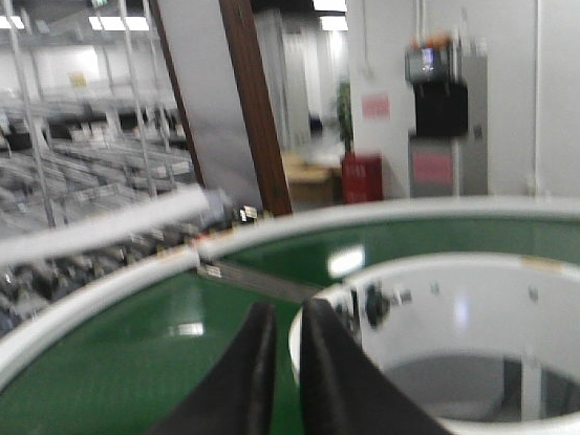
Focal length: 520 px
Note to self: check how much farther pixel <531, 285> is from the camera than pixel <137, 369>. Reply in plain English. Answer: That's about 16.8 cm.
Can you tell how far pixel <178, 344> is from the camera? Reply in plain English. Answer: I'd say 98.7 cm.
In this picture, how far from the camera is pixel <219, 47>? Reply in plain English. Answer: Roughly 196.4 cm.
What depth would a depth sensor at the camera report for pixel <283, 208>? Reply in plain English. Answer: 211.0 cm.
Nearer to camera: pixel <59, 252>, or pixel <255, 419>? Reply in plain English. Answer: Pixel <255, 419> is closest.
